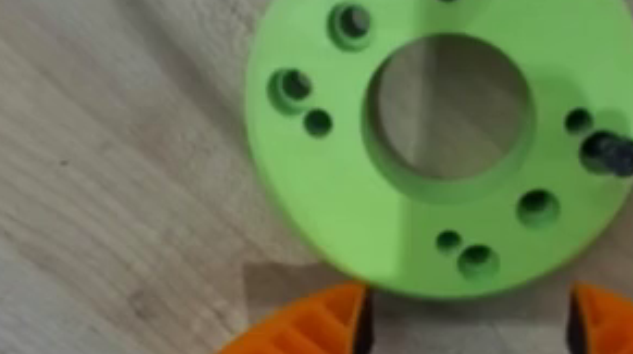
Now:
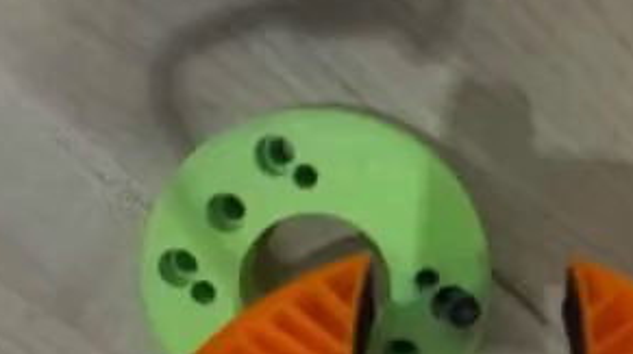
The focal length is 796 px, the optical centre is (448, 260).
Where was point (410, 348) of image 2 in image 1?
[548, 200]
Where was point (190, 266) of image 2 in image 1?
[303, 90]
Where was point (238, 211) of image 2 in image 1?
[364, 26]
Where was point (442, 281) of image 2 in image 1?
[595, 124]
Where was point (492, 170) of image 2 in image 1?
out of view
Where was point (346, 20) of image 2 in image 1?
out of view
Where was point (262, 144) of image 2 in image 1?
out of view
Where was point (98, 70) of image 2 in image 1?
out of view
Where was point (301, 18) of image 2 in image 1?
out of view
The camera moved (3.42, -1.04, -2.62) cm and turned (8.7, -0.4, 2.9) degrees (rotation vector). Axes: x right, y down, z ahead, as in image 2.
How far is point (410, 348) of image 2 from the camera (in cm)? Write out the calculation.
Match in image 1: (548, 200)
Lens distortion: small
Corrected for the turn = (548, 200) rotated by (-8.7, 0.4, -2.9) degrees = (554, 316)
Shift in x = 554 - 410 = 144 px
Pixels from centre = 554 - 448 = 106 px
Depth = (focal length · move right - pixels from centre · move ahead) / shift = (796 · 3.42 - 106 · (-2.62)) / 144 = (2722.32 - (-277.72)) / 144 = 3000.04 / 144 = 20.8 cm
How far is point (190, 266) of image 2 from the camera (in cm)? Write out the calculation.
Match in image 1: (303, 90)
Lens distortion: small
Corrected for the turn = (303, 90) rotated by (-8.7, 0.4, -2.9) degrees = (306, 221)
Shift in x = 306 - 190 = 116 px
Pixels from centre = 306 - 448 = -142 px
Depth = (focal length · move right - pixels from centre · move ahead) / shift = (796 · 3.42 - (-142) · (-2.62)) / 116 = (2722.32 - 372.04) / 116 = 2350.28 / 116 = 20.3 cm
